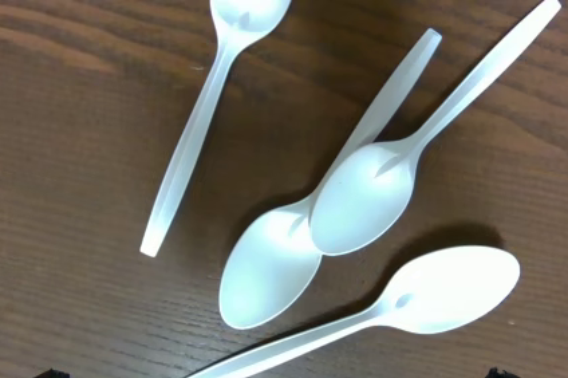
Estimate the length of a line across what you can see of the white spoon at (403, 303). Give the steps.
True size ≈ 15.8 cm
Edge pixels: (193, 374), (519, 265)
Size in the image = √((519 - 193)² + (374 - 265)²) = 344 px
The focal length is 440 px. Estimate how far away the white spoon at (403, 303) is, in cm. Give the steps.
Distance = focal length · true size / size in the image = 440 · 15.8 / 344 = 20.2 cm
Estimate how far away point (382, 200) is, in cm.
19.7
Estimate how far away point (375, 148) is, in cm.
19.7
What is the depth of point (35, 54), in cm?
20.4
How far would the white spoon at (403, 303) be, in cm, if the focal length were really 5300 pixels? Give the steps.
Distance = focal length · true size / size in the image = 5300 · 15.8 / 344 = 243.4 cm
